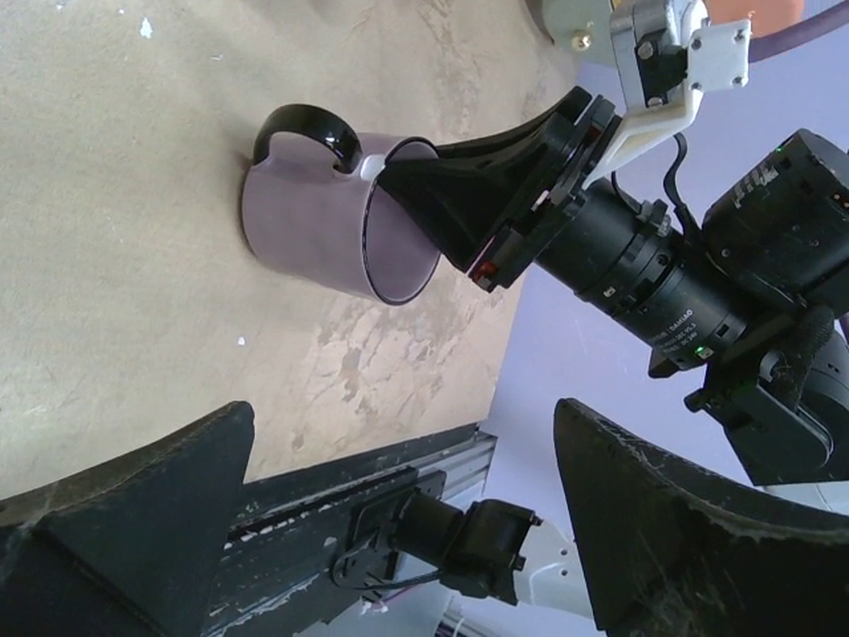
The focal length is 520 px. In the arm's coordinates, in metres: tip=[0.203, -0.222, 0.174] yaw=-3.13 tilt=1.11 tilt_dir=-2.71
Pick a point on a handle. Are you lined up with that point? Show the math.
Handle: at (313, 122)
Spot straight below the gripper: (70, 298)
Offset right in the image ≈ 0.088 m
Offset up in the image ≈ 0.066 m
Image right, in the arm's axes = (cos(yaw), sin(yaw)) = (cos(-3.13), sin(-3.13)) = (-1.000, -0.012)
Image up, in the arm's axes = (-sin(yaw), cos(yaw)) = (0.012, -1.000)
Move = offset right × image right + offset up × image up = 0.088 × (-1.000, -0.012) + 0.066 × (0.012, -1.000) = (-0.087, -0.067) m
Target = tip + move = (0.203, -0.222) + (-0.087, -0.067) = (0.116, -0.289) m
Distance to move = √((-0.087)² + (-0.067)²) = 0.110 m
Lined up (within 0.02 m)? 0.110 ≥ 0.02, so no
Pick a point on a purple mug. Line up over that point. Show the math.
Purple mug: at (323, 224)
Spot straight below the gripper: (70, 298)
Offset right in the image ≈ 0.093 m
Offset up in the image ≈ 0.018 m
Image right, in the arm's axes = (cos(yaw), sin(yaw)) = (cos(-3.13), sin(-3.13)) = (-1.000, -0.012)
Image up, in the arm's axes = (-sin(yaw), cos(yaw)) = (0.012, -1.000)
Move = offset right × image right + offset up × image up = 0.093 × (-1.000, -0.012) + 0.018 × (0.012, -1.000) = (-0.093, -0.019) m
Target = tip + move = (0.203, -0.222) + (-0.093, -0.019) = (0.110, -0.241) m
Distance to move = √((-0.093)² + (-0.019)²) = 0.095 m
Lined up before moving (within 0.02 m)? 0.095 ≥ 0.02, so no
